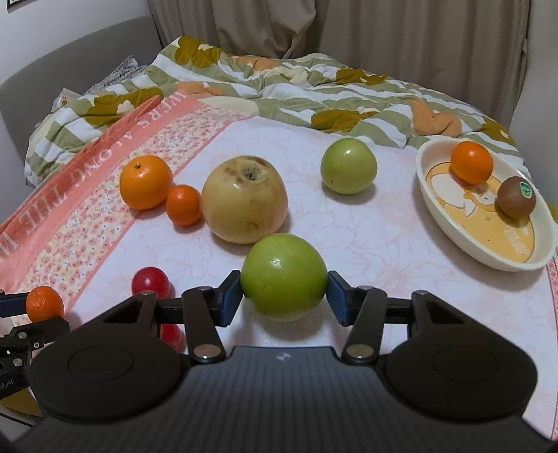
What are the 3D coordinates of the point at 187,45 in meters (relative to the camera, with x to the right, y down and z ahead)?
(-0.430, -0.774, 0.947)

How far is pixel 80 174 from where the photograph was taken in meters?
0.292

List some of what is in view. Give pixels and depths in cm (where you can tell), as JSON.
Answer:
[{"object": "kiwi", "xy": [515, 197]}, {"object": "green apple", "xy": [283, 276], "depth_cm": 11.8}, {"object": "oval dish", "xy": [488, 258], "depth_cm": 16.4}]

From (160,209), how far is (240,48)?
4.406 feet

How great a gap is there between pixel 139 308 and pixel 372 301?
8.5 cm

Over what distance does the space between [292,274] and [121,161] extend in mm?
322

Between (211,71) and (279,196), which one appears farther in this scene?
(211,71)

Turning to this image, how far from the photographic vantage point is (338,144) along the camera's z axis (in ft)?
0.782

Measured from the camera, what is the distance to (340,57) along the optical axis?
1.189 meters

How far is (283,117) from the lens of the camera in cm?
72.8

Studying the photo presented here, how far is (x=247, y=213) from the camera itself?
185 mm

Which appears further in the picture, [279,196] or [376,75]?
[376,75]

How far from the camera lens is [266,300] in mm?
119

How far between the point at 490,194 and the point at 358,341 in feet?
1.016

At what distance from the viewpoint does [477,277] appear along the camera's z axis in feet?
0.598

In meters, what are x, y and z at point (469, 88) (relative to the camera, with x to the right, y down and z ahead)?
(1.009, -0.679, 1.001)

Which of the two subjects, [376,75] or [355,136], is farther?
[376,75]

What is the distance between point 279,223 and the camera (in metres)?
0.207
